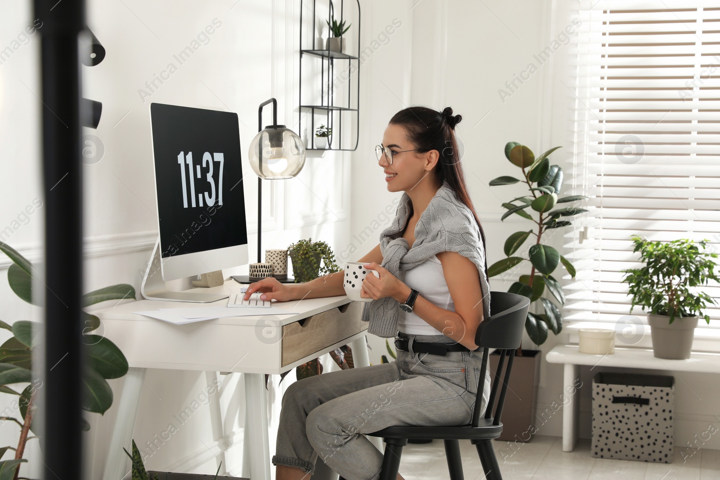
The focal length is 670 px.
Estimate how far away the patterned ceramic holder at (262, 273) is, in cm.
211.9
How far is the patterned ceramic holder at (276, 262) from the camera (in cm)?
218.2
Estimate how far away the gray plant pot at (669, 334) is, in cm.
310.7
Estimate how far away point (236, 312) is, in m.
1.61
